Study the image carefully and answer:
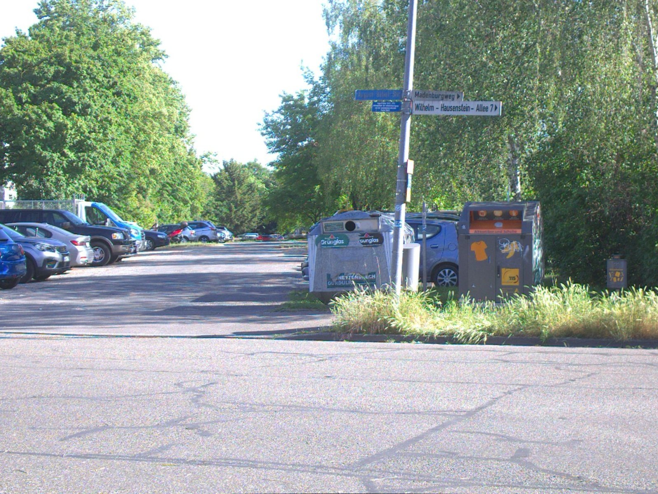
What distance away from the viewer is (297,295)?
88.8 feet

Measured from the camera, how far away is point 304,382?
13.6 m

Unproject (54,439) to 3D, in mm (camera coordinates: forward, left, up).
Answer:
(10145, 1976, -1371)

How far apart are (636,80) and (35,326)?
10.5m

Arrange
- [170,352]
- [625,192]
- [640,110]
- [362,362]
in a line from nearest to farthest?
[362,362]
[170,352]
[625,192]
[640,110]

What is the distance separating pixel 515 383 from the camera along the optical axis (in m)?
13.4

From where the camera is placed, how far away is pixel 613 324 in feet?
61.3

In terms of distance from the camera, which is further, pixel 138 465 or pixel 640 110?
pixel 640 110

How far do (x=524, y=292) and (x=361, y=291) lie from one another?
347 centimetres

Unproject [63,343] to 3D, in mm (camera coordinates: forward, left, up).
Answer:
(19371, 3641, -1315)

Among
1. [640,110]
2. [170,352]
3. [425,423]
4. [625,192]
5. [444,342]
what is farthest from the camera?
[640,110]

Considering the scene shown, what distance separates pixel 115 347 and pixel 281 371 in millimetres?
4188

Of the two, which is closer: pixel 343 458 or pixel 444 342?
pixel 343 458

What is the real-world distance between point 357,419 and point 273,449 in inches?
55.8

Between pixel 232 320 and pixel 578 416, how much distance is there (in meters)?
12.2

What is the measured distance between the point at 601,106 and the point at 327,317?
8621 mm

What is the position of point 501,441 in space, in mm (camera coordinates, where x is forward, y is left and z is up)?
(9837, -1207, -1344)

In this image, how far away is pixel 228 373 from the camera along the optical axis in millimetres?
14482

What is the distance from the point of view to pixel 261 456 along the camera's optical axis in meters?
9.33

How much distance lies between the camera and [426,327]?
64.6ft

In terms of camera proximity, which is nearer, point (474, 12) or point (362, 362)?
point (362, 362)

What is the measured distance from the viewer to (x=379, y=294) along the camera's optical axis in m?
20.4

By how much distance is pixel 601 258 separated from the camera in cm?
2762
